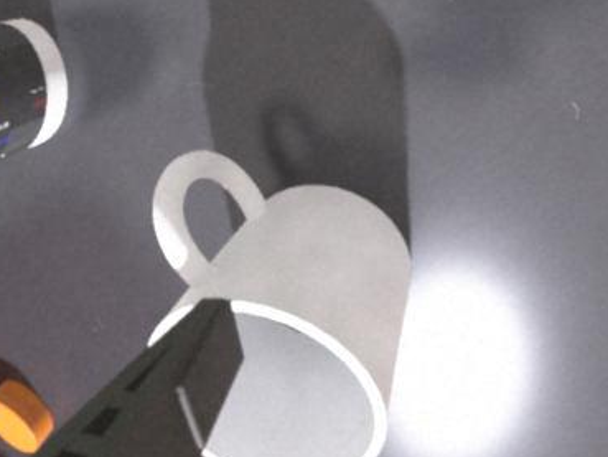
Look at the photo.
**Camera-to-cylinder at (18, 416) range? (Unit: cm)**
About 34.4 cm.

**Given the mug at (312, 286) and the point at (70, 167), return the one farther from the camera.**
The point at (70, 167).

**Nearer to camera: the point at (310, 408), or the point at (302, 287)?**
The point at (302, 287).

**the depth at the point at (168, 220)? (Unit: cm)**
About 16.4 cm.

